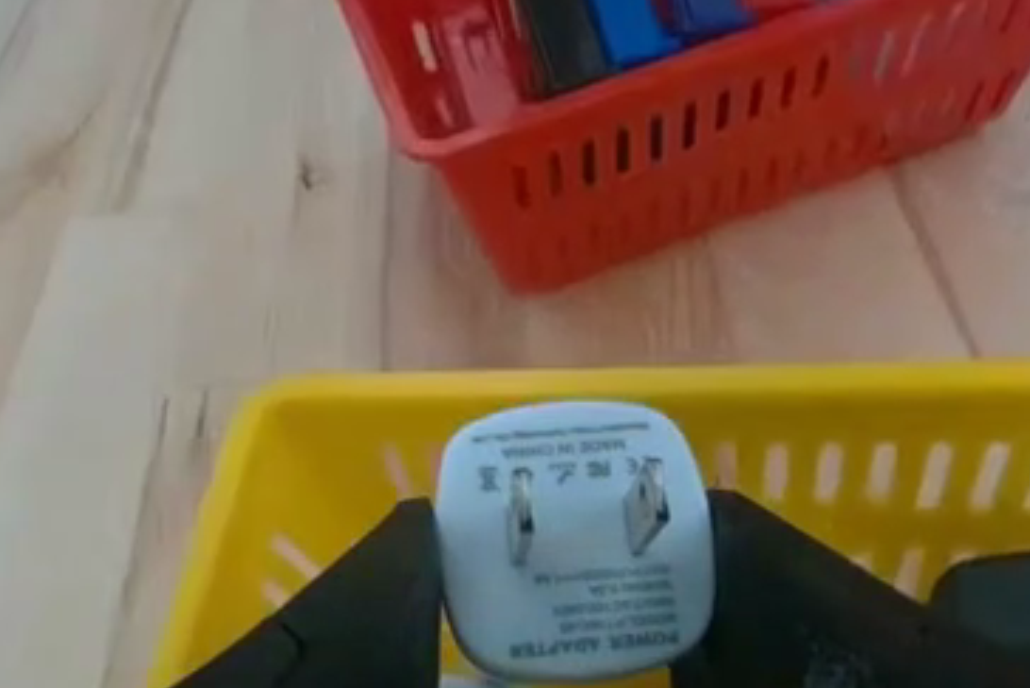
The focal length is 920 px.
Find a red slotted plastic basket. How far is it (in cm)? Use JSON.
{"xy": [872, 75], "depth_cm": 18.4}
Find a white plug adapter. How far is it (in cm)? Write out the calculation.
Location: (573, 491)
Edge pixels: (563, 402), (586, 681)
Apparent size = sqrt((586 - 563)**2 + (681 - 402)**2) = 280 px
Actual size ~ 3.0 cm
Depth = focal length * actual size / apparent size = 920 * 3.0 / 280 = 9.9 cm
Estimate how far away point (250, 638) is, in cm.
7.0
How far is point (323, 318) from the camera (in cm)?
22.2
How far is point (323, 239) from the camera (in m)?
0.24
